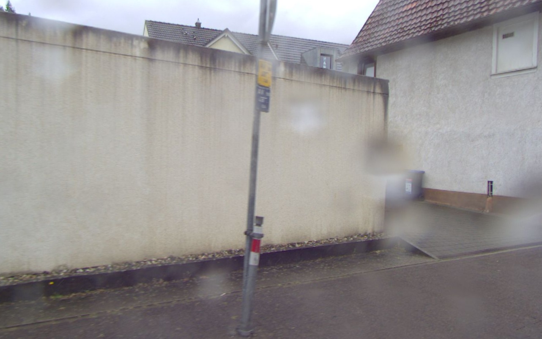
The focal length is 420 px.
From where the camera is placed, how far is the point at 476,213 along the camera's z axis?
39.2 feet

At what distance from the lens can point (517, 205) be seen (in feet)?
36.7

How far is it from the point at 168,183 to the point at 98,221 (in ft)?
2.94

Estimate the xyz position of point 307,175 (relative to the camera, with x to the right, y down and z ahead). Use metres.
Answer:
(0.52, 0.08, 6.14)

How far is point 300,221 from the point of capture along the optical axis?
239 inches

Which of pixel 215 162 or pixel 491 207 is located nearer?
pixel 215 162

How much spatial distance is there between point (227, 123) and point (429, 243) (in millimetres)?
4068

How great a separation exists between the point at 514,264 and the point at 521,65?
6764 millimetres

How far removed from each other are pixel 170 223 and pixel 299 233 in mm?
2061

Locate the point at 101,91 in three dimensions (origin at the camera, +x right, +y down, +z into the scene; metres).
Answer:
(-1.78, -0.79, 4.20)

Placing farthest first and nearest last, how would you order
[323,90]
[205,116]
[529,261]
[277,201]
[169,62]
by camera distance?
[529,261] > [323,90] > [277,201] > [205,116] > [169,62]

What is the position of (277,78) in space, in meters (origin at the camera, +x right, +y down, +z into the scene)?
(0.08, -1.20, 5.73)

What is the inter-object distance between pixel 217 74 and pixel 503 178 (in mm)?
9293

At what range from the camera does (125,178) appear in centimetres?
447

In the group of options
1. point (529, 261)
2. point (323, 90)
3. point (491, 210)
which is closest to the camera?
point (323, 90)

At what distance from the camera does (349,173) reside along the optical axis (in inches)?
265

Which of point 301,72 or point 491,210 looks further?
point 491,210

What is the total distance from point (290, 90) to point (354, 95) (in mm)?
1270

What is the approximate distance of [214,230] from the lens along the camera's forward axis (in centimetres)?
519

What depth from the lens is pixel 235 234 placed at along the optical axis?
5379 mm

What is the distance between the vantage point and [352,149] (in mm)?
6714

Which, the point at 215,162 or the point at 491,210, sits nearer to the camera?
the point at 215,162

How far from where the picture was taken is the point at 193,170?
5003 mm
